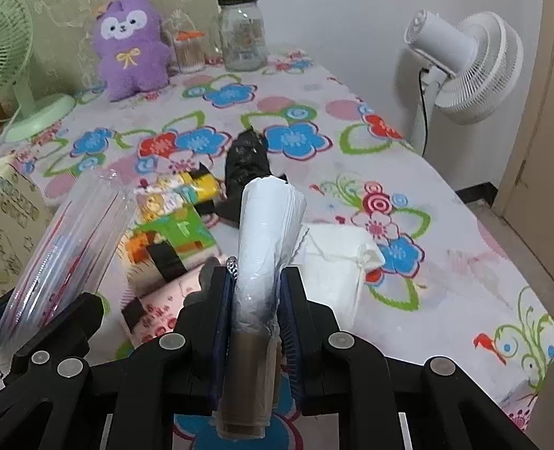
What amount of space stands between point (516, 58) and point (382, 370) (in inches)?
28.29

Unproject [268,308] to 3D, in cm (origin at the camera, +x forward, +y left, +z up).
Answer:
(10.8, 0.3, -2.8)

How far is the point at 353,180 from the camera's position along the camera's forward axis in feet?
1.012

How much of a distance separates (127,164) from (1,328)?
0.964ft

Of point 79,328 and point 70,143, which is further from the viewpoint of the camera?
point 70,143

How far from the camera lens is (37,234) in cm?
23.4

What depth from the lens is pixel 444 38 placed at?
54.7cm

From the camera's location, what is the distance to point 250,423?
3.75 inches

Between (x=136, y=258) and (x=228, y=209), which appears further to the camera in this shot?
(x=228, y=209)

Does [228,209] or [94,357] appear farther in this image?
[228,209]

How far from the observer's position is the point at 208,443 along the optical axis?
0.505ft

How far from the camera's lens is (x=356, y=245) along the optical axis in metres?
0.220

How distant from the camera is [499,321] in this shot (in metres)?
0.190

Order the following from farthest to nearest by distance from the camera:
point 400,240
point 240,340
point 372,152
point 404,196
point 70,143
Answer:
point 70,143, point 372,152, point 404,196, point 400,240, point 240,340

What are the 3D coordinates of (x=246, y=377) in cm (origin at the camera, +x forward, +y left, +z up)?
(9.8, 0.9, -4.9)

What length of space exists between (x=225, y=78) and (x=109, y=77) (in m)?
0.209

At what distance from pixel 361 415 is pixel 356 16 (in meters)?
0.801

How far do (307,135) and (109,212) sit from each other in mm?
283

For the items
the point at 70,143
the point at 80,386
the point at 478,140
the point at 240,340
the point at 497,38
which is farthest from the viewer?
the point at 478,140

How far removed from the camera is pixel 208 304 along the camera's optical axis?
0.096 meters

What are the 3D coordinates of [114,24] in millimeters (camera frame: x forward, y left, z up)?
(466, 292, 359)

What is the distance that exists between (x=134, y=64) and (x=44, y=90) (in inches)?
11.48

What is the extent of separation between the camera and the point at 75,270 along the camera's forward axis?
0.382ft
